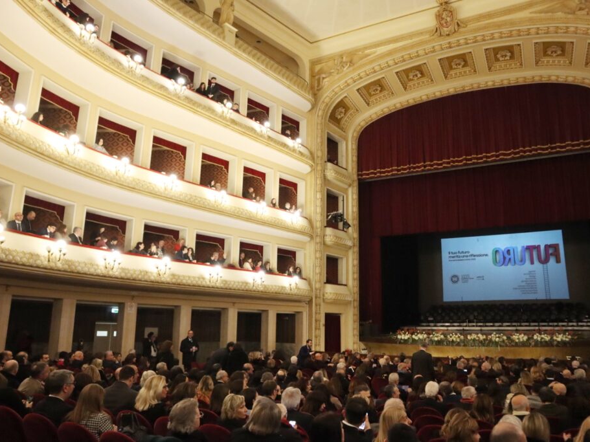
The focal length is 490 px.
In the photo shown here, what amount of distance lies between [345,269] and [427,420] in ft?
47.8

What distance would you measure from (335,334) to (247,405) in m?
13.8

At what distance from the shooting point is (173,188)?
13391mm

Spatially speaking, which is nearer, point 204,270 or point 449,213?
point 204,270

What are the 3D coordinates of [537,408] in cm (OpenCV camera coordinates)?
(240, 186, 477)

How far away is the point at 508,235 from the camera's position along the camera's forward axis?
61.8 ft

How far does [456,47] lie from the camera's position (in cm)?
1648

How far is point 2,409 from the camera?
369 centimetres

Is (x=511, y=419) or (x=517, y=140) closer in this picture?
(x=511, y=419)

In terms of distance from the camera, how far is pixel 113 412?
4.66m

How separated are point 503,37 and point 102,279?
1406cm

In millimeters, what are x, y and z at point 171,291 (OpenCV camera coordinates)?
(-3426, 1968, 13683)

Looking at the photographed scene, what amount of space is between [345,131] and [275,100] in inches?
159

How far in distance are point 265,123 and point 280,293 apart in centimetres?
566

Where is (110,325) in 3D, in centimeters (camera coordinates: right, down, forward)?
(-499, 284, 1331)

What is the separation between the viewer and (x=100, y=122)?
1314cm

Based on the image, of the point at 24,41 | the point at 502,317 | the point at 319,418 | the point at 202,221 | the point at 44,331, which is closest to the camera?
the point at 319,418

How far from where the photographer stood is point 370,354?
11.7 metres

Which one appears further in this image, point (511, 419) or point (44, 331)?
point (44, 331)

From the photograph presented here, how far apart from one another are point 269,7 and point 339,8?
7.82 ft

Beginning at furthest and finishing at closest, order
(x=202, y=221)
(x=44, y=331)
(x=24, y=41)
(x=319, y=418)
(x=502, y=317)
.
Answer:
(x=502, y=317), (x=202, y=221), (x=44, y=331), (x=24, y=41), (x=319, y=418)

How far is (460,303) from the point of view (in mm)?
19574

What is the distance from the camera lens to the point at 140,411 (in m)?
4.45
